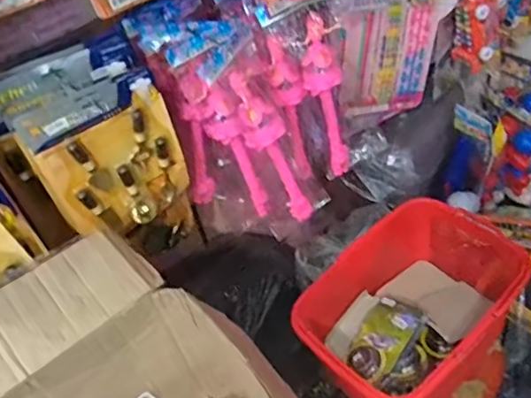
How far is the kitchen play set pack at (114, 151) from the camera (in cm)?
93.1
